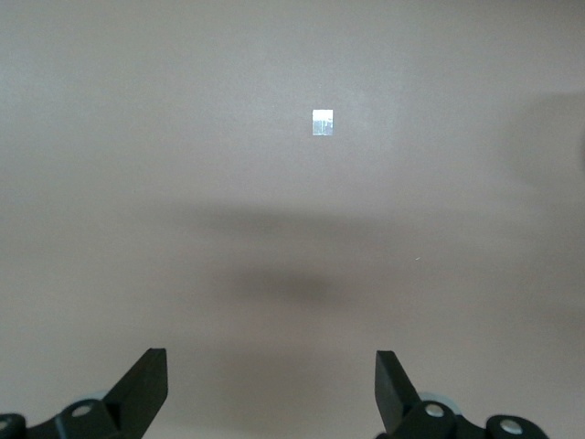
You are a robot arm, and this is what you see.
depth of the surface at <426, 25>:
39.2 cm
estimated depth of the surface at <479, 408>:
48.7 cm
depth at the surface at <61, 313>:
48.1 cm
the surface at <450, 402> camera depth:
48.8 cm
